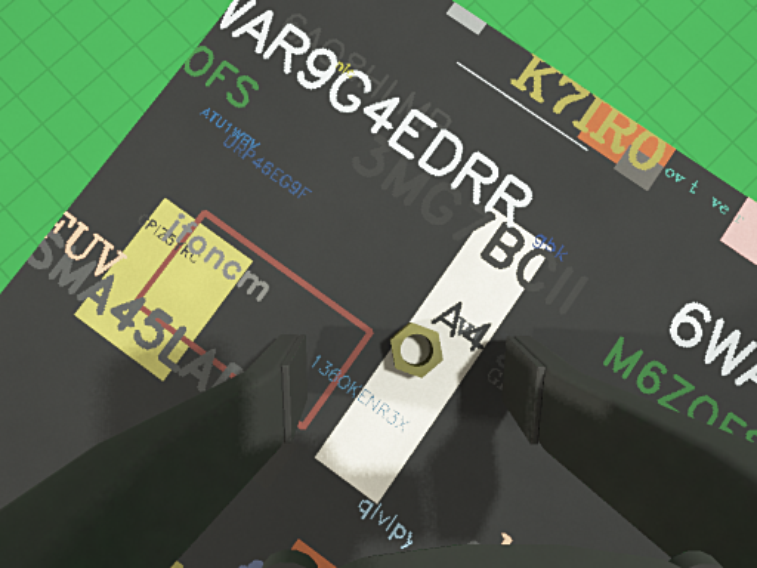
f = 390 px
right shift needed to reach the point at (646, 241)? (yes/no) Yes.
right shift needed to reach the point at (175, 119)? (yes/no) No.
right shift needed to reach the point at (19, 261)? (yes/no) No.
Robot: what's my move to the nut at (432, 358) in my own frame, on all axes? Right by 0.9 cm, up by 0.3 cm, forward by 0.0 cm.
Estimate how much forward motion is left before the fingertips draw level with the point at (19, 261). About 1.8 cm.
